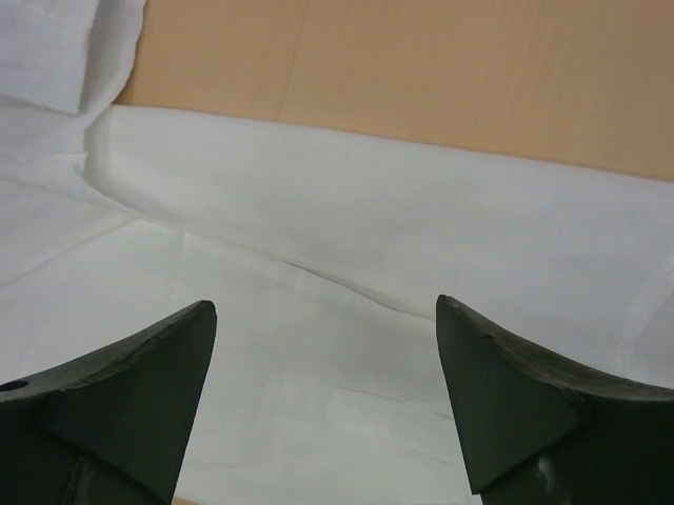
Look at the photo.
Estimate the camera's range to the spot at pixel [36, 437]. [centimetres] 6.2 centimetres.
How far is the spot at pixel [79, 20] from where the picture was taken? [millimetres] 294 millimetres.
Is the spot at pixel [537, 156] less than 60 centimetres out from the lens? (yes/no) Yes.
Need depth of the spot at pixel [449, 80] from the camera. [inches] 9.8 inches.
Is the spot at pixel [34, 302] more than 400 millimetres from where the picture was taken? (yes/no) No.
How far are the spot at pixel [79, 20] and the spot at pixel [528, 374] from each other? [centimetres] 36.3 centimetres.
